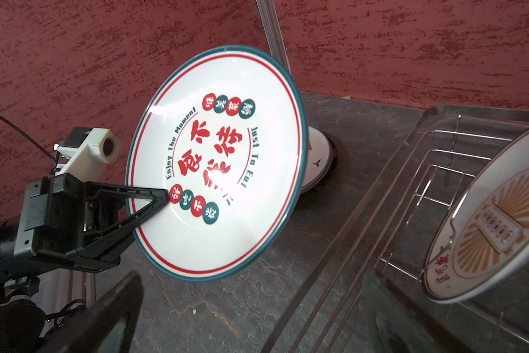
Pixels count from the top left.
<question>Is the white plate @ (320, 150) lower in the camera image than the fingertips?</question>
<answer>no</answer>
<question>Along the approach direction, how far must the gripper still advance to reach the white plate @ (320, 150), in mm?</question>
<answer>338 millimetres</answer>
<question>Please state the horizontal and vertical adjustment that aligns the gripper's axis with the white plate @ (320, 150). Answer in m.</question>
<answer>0.146 metres to the right and 0.101 metres down</answer>
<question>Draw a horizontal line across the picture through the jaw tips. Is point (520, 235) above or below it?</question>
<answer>above</answer>
